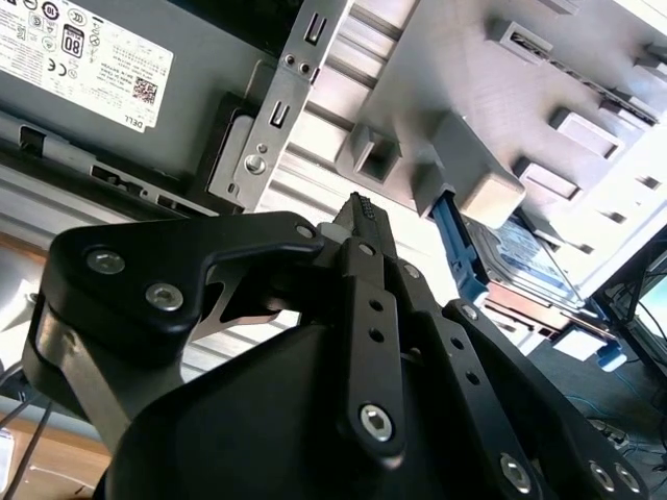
Prompt: If you measured straight from the spot at pixel [516, 111] to the spot at pixel [172, 374] with a ruler, what would you get, in m?
Response: 0.340 metres

Prompt: Report the depth value at the spot at pixel [516, 111]. Answer in m.
Response: 0.332 metres

Prompt: How far does the camera sit from the spot at pixel [272, 195], in m?
Response: 0.387 metres

Prompt: the depth at the spot at pixel [436, 84], in m?
Response: 0.325 metres

Prompt: Camera distance of the spot at pixel [172, 374], in m?
Response: 0.074 metres

Prompt: closer one? the spot at pixel [281, 231] / the spot at pixel [412, 108]
Response: The spot at pixel [281, 231]

